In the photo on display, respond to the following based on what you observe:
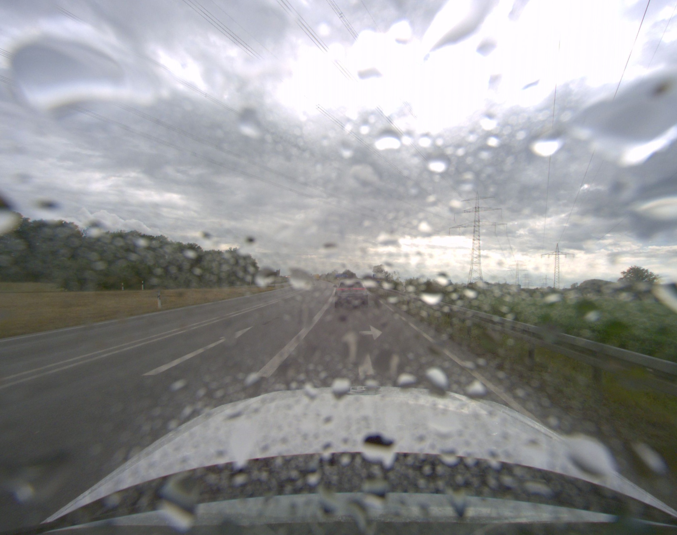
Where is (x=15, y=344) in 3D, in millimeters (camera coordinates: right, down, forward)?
(-7955, 1888, 7455)

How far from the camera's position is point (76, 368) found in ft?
17.5

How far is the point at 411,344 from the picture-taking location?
20.9ft

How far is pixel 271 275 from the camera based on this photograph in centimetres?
5019

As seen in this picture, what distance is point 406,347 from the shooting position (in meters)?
6.10

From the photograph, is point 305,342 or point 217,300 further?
point 217,300

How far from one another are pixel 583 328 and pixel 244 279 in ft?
224

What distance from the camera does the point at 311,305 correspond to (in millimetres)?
16690

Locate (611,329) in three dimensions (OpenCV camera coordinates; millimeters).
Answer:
(21248, 4749, 20916)

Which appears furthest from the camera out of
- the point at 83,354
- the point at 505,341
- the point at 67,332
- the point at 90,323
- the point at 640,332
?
the point at 640,332

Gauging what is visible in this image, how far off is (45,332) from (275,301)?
38.0ft

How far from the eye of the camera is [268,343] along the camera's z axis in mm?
6844

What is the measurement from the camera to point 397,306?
591 inches

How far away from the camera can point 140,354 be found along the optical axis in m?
6.21

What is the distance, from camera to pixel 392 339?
6.92m

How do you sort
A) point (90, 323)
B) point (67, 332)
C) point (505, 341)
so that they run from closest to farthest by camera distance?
point (505, 341), point (67, 332), point (90, 323)

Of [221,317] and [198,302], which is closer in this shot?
[221,317]

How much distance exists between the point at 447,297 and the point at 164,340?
1270 centimetres

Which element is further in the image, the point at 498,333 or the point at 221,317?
the point at 221,317

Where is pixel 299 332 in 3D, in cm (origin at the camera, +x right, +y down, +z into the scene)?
(-112, 187, 842)

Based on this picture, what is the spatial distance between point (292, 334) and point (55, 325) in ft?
29.4

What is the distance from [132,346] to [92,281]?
5641 centimetres

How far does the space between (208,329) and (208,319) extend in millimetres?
2116
